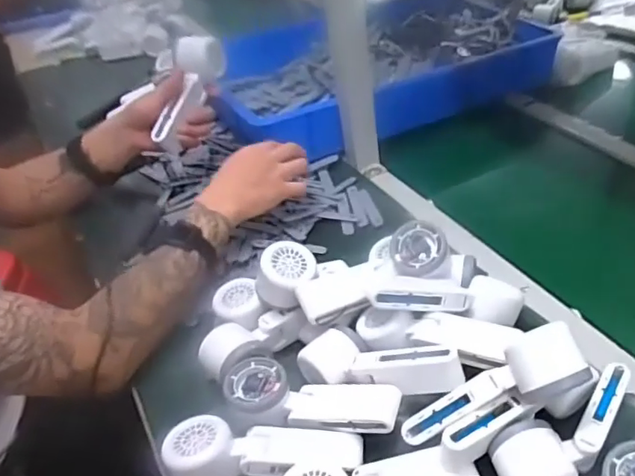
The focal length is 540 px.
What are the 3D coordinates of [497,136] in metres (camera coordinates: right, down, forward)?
(0.335, -0.183, 0.976)

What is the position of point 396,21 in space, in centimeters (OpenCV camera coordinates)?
(15.8, -40.4, 106.3)

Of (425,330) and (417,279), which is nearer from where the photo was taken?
(425,330)

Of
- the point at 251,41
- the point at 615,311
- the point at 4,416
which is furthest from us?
the point at 251,41

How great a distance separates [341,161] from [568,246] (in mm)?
397

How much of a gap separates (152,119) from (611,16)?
966 mm

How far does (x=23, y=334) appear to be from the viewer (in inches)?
20.34

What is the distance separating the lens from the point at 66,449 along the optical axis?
33.67 inches

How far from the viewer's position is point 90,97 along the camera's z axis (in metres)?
1.234

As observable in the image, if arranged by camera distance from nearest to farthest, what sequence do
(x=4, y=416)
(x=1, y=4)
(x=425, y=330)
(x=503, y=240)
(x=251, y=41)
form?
(x=425, y=330)
(x=4, y=416)
(x=503, y=240)
(x=251, y=41)
(x=1, y=4)

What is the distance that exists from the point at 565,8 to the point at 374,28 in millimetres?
564

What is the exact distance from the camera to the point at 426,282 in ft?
1.788

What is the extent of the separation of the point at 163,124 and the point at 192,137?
0.138 ft

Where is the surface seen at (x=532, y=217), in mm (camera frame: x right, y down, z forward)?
(366, -34, 878)

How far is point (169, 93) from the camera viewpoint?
777 millimetres

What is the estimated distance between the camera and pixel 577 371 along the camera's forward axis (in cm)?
38.9

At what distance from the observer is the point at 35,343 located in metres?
0.522

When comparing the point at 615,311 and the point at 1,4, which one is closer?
the point at 615,311

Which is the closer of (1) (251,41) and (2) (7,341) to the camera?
(2) (7,341)

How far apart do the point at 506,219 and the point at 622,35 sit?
51.8 centimetres

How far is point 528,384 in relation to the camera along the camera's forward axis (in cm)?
40.2

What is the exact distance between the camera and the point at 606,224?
81.3 cm

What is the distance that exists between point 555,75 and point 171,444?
0.901 metres
